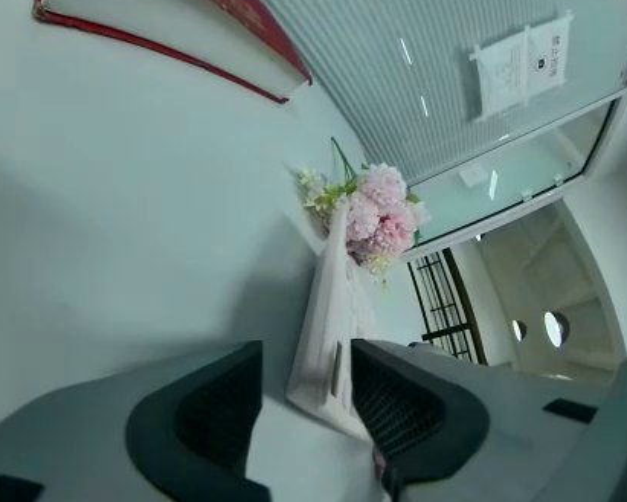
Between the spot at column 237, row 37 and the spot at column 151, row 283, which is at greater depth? spot at column 237, row 37
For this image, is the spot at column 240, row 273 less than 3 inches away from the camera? No
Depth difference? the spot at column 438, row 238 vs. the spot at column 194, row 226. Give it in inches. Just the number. 73.9
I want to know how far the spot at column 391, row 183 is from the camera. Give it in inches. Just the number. 7.7
